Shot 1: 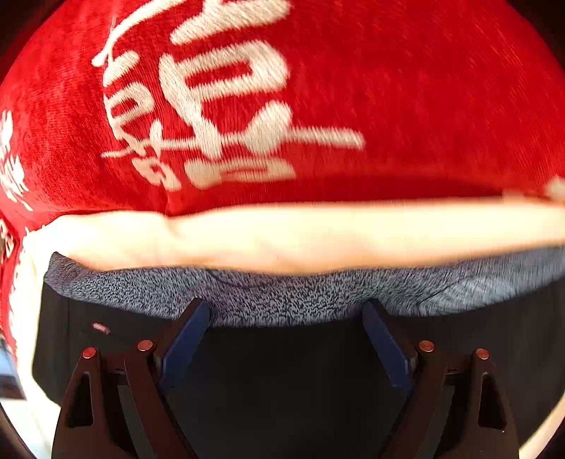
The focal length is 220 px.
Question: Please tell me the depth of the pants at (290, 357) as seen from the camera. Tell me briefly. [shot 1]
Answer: Around 11.6cm.

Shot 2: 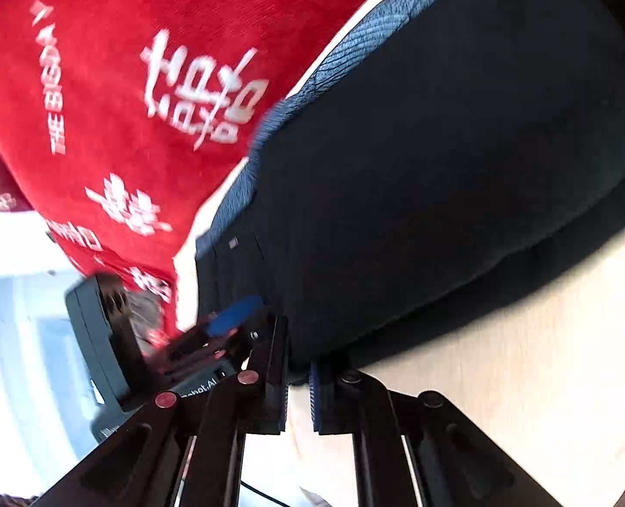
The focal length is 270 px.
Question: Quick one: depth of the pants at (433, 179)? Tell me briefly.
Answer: Estimated at 11.3cm.

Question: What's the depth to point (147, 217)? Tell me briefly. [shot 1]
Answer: 15.8cm.

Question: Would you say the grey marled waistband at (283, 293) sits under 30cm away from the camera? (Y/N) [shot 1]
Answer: Y

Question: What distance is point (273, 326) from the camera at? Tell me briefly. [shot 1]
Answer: Depth: 12.5cm.

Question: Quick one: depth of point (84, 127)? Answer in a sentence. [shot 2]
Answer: That's 20.2cm.

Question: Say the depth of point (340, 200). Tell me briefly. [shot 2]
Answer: About 15.4cm.

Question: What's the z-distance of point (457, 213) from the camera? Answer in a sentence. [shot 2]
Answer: Point (457, 213) sits about 10.6cm away.

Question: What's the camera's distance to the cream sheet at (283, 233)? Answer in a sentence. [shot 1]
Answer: The cream sheet at (283, 233) sits about 12.7cm away.

